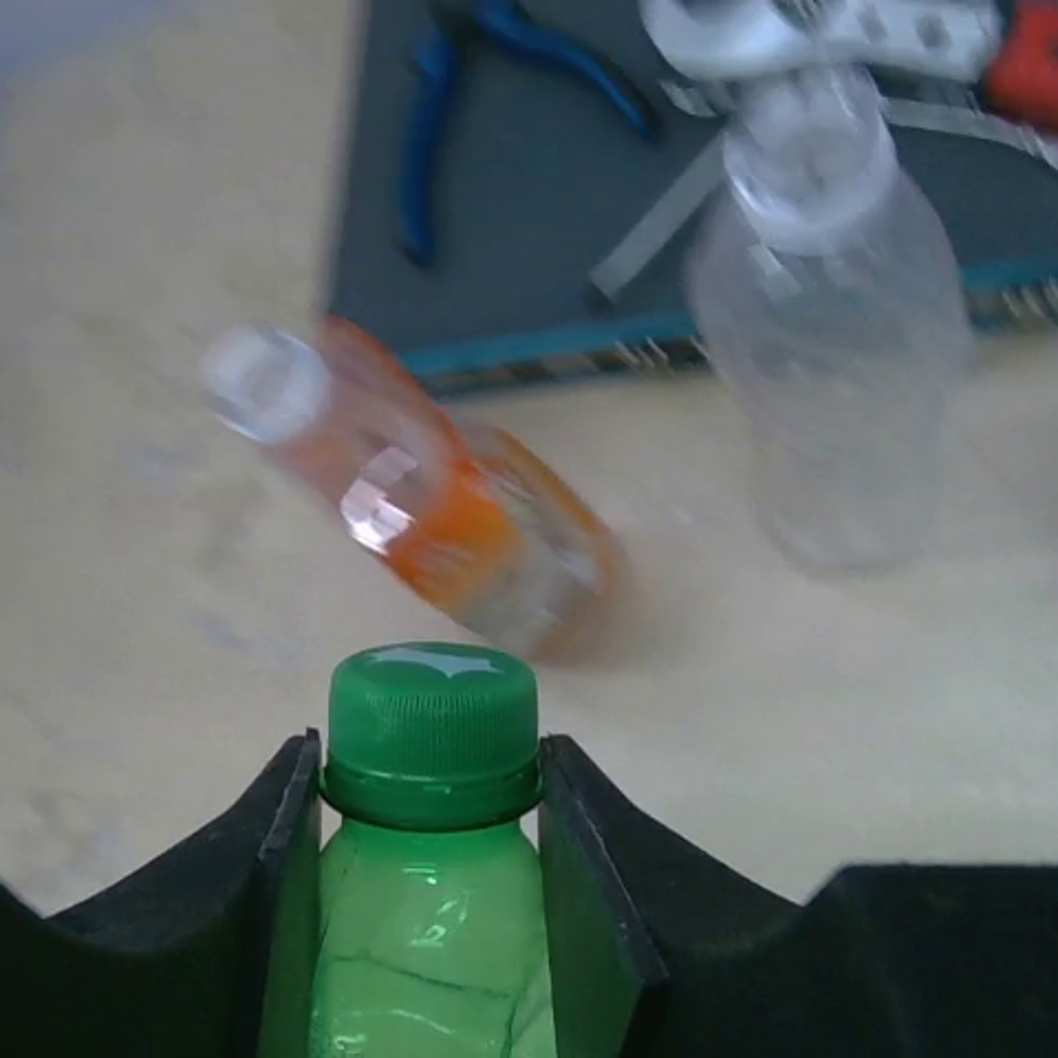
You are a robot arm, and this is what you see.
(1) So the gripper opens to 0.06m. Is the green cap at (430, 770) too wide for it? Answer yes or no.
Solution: no
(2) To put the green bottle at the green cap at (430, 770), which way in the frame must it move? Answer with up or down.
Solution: up
